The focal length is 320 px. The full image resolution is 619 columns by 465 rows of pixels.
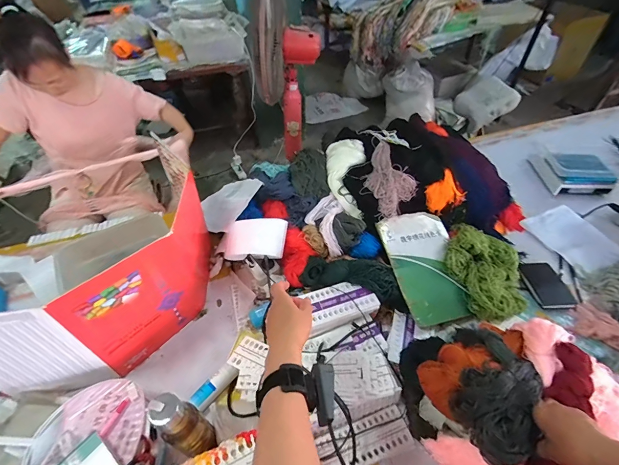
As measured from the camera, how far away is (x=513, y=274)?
2.826 ft

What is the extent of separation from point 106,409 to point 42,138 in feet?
3.439

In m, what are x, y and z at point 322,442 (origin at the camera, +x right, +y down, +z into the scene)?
(0.025, 0.423, 0.640)

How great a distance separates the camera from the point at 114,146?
1.282 m

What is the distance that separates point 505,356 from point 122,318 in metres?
0.747

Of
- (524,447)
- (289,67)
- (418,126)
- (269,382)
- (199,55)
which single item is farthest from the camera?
(199,55)

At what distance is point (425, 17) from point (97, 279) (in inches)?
104.25

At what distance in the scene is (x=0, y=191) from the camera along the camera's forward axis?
106.0cm

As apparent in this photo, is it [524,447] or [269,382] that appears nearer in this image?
[269,382]

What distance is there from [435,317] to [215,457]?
568mm

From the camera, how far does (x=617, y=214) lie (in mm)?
1101

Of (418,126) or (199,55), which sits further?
(199,55)

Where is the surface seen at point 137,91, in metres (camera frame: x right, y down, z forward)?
(-0.672, -0.552, 1.245)

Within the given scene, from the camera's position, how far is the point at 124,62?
1666 mm

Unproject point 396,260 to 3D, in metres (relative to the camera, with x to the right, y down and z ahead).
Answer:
(0.234, 0.075, 0.858)

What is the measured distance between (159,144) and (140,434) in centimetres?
70.2

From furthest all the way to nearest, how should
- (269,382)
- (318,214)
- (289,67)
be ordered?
1. (289,67)
2. (318,214)
3. (269,382)

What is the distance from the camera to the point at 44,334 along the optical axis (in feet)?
1.932

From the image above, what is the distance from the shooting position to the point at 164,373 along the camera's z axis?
75.3cm

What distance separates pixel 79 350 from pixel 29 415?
0.196 meters

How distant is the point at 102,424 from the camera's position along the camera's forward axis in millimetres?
607

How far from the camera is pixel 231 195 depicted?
105.3 centimetres

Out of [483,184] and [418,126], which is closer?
[483,184]
